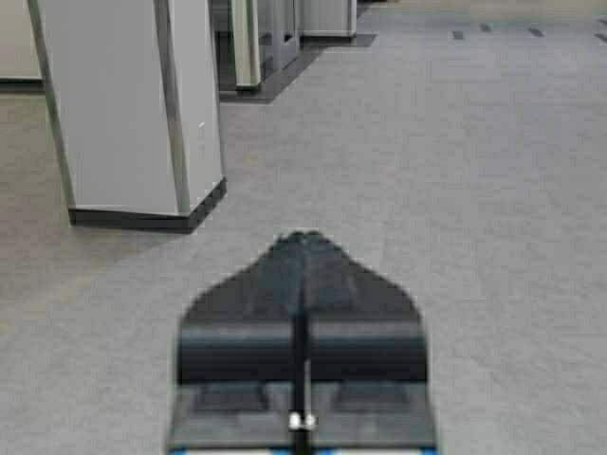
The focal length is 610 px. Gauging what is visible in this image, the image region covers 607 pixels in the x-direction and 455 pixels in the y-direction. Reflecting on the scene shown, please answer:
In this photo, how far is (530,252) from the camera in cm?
225.4

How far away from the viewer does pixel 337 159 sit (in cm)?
315.9

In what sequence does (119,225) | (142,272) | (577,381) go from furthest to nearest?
(119,225), (142,272), (577,381)

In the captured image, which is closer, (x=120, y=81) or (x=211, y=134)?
(x=120, y=81)

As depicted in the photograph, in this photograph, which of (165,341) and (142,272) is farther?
(142,272)

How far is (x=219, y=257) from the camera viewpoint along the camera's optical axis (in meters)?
2.207

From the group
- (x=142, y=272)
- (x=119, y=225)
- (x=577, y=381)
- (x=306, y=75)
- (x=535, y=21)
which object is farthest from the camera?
(x=535, y=21)

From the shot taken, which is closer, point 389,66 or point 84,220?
point 84,220

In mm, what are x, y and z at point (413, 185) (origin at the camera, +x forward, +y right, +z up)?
(2854, 367, 129)

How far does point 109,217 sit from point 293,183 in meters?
0.845

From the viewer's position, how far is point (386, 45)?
6472 mm

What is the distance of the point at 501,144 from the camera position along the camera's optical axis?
342.1cm

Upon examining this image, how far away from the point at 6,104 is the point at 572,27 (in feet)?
22.559

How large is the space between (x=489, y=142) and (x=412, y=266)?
5.110ft

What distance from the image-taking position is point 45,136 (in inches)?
137.96

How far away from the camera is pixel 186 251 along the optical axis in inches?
88.54

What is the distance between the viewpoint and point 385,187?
2.824 meters

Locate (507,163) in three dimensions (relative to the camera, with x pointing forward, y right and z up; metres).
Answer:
(3.136, 0.891, 0.254)

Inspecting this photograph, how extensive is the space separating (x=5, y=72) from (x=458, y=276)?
4.371m

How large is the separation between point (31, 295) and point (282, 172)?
132.8 cm

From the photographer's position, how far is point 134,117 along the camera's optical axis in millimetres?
2217

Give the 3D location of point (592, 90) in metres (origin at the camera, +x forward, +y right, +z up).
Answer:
(4.679, 1.978, 0.943)

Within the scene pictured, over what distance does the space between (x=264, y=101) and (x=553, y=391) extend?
3120 mm
